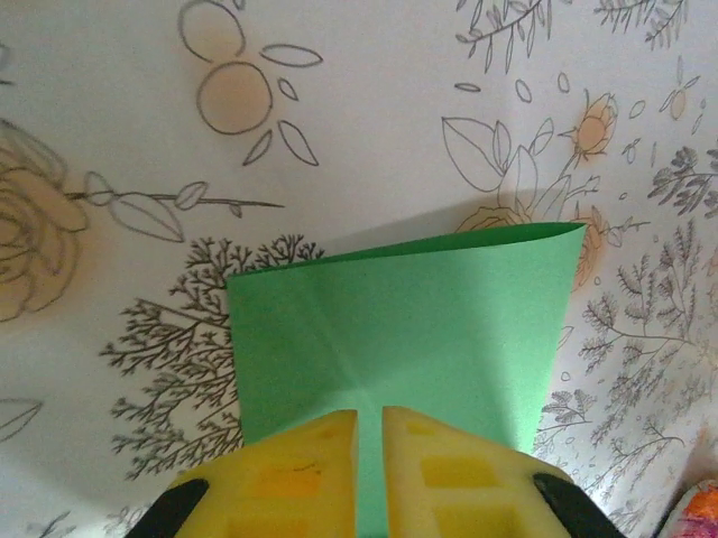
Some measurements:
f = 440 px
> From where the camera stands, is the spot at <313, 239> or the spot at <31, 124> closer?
spot at <31, 124>
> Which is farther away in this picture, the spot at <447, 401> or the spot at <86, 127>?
spot at <447, 401>
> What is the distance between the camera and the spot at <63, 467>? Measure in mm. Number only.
74
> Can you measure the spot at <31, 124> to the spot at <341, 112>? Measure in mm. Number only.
49
